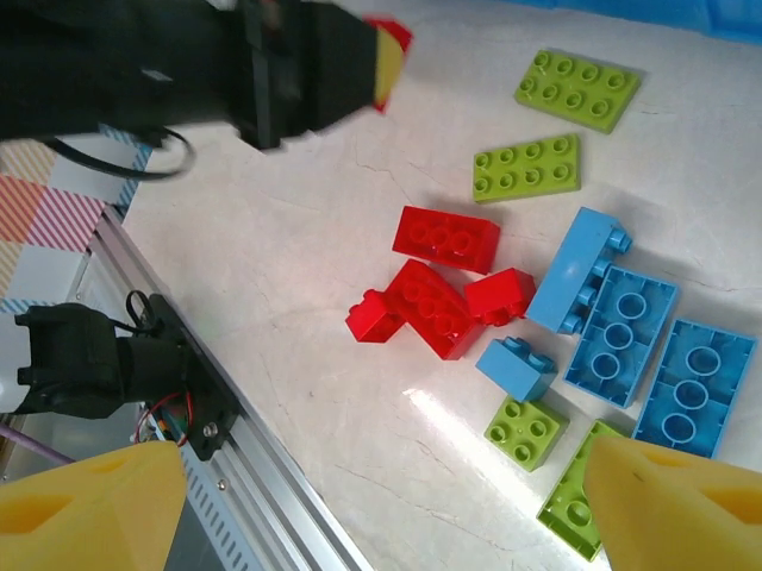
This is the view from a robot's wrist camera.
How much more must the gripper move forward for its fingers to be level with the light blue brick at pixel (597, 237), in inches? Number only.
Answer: 5.9
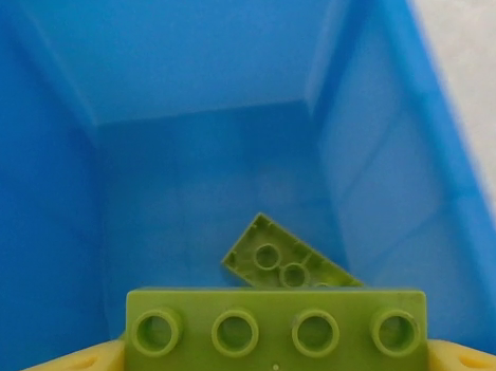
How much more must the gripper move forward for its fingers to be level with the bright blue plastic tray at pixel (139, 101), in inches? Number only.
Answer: 6.3
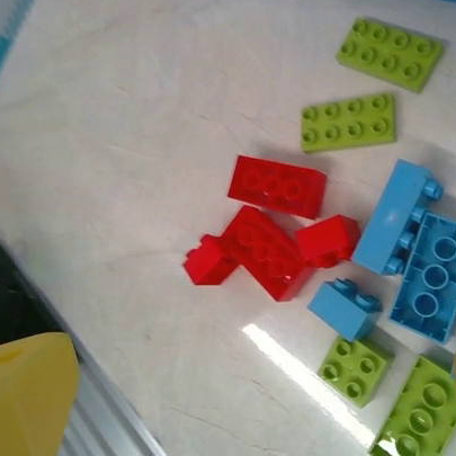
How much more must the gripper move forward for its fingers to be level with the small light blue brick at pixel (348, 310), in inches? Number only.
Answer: 4.9
